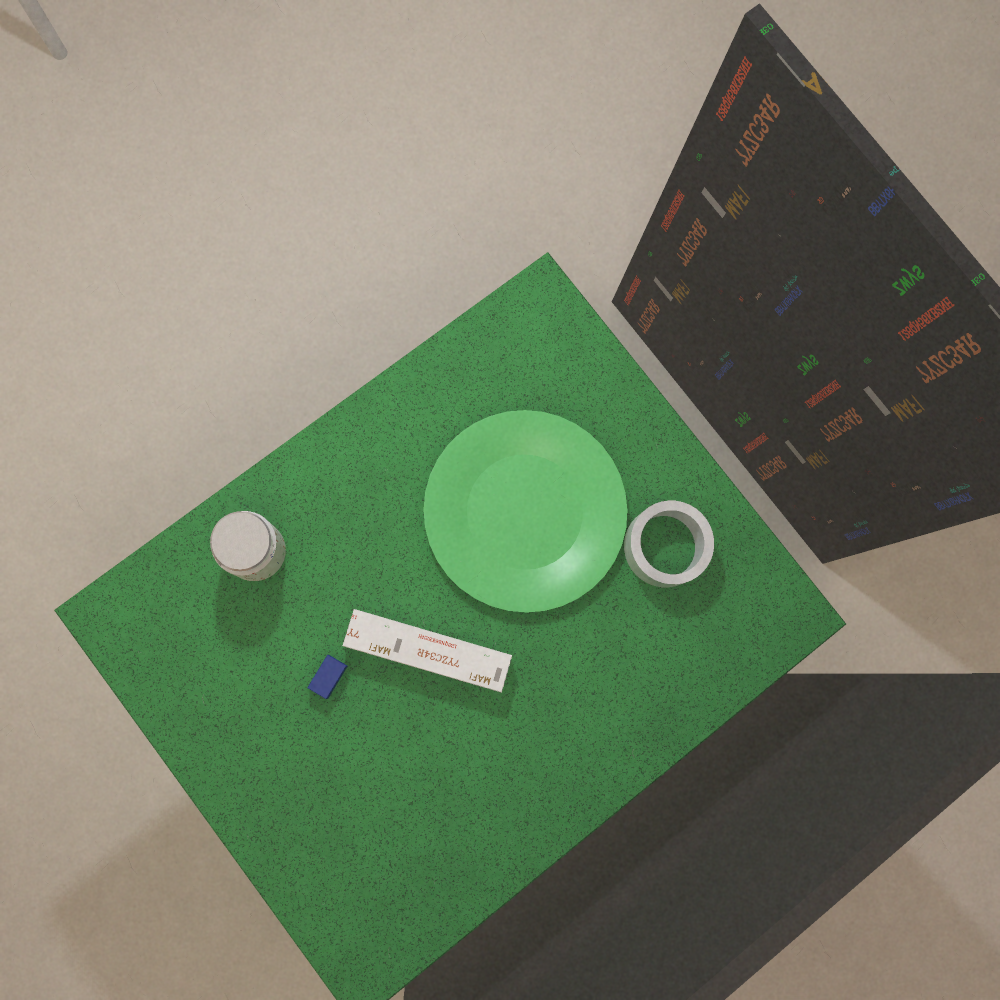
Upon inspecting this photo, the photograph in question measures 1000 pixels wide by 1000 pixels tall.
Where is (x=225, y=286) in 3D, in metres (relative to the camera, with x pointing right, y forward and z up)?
(-0.498, 2.033, 0.387)

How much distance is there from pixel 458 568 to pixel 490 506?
8.6 centimetres

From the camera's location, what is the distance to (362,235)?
6.765 ft

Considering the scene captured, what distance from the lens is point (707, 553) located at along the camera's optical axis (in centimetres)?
131.8

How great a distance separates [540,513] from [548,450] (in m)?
0.078

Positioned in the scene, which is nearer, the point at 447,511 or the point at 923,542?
the point at 447,511

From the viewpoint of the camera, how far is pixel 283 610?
52.32 inches

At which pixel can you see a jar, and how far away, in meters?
[247, 546], 1.234 meters

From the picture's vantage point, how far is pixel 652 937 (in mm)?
1123

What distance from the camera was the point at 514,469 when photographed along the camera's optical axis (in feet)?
4.481

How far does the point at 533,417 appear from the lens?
53.68 inches

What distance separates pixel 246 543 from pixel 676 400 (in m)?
1.036

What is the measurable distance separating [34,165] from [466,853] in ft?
4.938

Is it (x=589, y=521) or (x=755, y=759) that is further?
(x=755, y=759)

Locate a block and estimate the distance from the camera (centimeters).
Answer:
(327, 677), 129.5 centimeters

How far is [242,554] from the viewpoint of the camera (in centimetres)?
123.3

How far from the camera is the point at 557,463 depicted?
1369 mm

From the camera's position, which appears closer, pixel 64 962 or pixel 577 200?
pixel 64 962

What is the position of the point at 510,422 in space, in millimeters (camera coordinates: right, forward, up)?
(13, 1363, 94)
